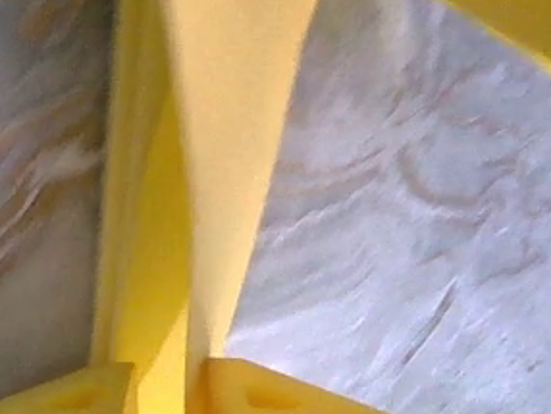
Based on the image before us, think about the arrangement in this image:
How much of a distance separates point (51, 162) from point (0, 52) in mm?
14

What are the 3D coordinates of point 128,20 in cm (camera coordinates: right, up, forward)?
(-1.6, 2.1, 8.0)

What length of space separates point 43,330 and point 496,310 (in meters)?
0.151

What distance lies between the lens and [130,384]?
0.275 ft

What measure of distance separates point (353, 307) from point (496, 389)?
0.101 m

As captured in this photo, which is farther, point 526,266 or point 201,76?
point 526,266

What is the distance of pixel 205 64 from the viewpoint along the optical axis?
3.56 inches

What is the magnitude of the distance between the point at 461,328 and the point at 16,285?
13.5cm

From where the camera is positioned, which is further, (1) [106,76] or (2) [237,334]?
(2) [237,334]

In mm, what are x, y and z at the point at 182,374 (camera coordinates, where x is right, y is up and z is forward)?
(-12, -22, 100)

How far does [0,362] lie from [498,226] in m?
0.142

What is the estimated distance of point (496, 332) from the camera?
215 mm

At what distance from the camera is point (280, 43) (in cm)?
10.2

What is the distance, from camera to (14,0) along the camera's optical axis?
69 mm

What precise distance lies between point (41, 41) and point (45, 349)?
1.38 inches

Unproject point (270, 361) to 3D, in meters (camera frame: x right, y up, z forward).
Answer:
(-0.001, -0.024, 0.126)

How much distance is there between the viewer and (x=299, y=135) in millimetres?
115

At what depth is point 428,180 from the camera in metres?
0.155

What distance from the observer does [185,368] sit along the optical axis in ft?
0.308

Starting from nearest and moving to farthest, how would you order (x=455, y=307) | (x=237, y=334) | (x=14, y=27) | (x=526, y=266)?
(x=14, y=27), (x=237, y=334), (x=455, y=307), (x=526, y=266)

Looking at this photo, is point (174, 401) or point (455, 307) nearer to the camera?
point (174, 401)

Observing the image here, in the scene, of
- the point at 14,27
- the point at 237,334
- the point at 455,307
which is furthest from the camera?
the point at 455,307

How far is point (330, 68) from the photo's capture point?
117 millimetres
